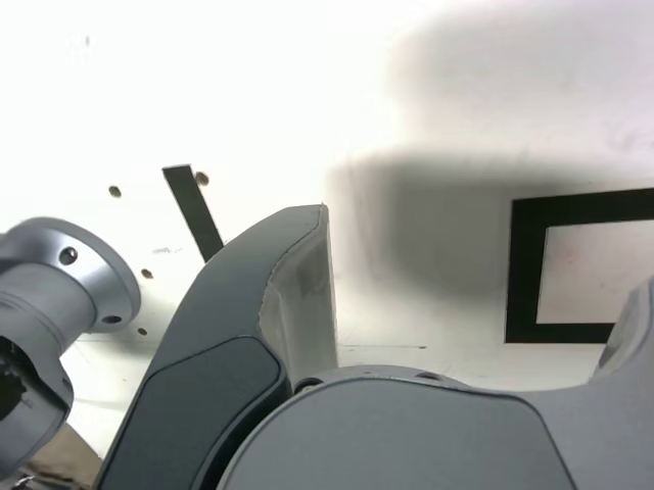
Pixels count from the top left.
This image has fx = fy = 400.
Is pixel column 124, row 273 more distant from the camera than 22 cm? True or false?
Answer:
True.
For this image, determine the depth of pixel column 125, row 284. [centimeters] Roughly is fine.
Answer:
29 cm.
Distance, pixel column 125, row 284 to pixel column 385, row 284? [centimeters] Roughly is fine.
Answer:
19 cm.
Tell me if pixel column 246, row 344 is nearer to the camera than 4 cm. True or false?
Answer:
False.
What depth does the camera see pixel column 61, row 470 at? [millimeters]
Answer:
1789 mm.
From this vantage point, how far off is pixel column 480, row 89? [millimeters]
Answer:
176 mm.
